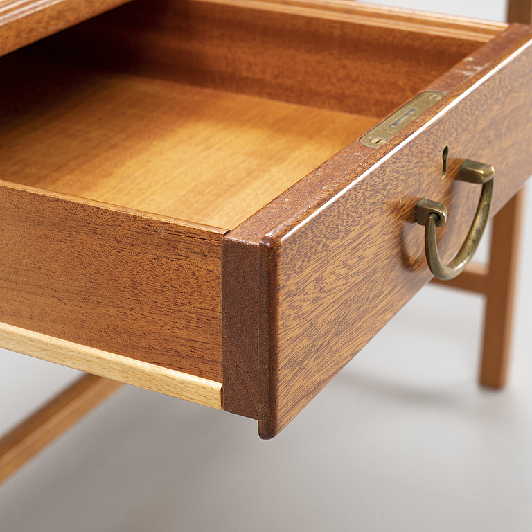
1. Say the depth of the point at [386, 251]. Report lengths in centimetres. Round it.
Estimated at 67 centimetres.
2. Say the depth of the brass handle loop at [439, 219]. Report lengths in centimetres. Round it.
Estimated at 68 centimetres.
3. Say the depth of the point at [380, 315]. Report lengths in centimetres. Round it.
Estimated at 69 centimetres.
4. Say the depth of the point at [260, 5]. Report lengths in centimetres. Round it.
Estimated at 88 centimetres.
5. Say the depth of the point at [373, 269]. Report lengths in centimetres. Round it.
Estimated at 66 centimetres.
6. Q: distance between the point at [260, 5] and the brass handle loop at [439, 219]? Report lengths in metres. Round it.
approx 0.27 metres
